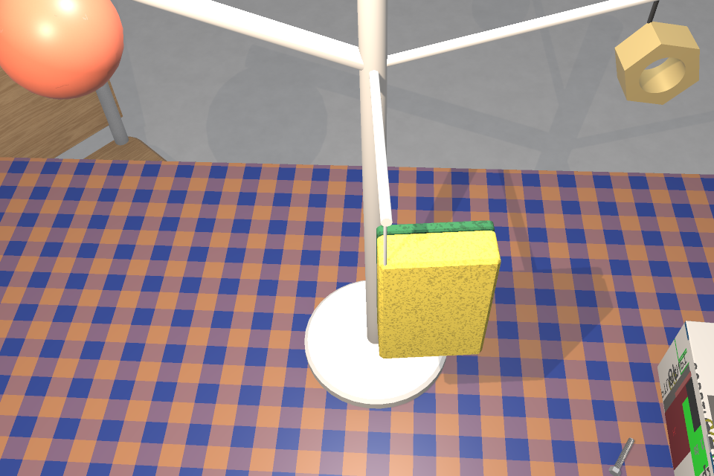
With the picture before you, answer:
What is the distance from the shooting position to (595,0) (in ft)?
8.395

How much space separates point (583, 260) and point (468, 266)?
372 mm

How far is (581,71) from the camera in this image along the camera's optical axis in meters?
2.318

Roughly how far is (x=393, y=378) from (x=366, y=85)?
0.287m

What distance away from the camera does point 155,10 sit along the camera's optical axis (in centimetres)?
259.2

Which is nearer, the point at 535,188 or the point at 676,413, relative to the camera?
the point at 676,413

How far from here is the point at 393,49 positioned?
7.924 feet

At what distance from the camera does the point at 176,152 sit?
2.139 meters

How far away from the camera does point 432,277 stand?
36.9cm

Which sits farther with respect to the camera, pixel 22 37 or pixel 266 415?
pixel 266 415

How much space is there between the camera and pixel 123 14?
2580 mm

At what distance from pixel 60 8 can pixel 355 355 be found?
0.372 m

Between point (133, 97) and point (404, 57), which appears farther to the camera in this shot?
point (133, 97)

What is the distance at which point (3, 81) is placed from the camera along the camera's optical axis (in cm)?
124.1

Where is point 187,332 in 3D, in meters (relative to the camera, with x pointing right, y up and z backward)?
(-0.154, -0.086, -0.660)

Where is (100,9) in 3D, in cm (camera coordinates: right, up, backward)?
(-13.1, 11.7, -37.0)

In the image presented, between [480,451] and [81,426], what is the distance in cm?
33.0
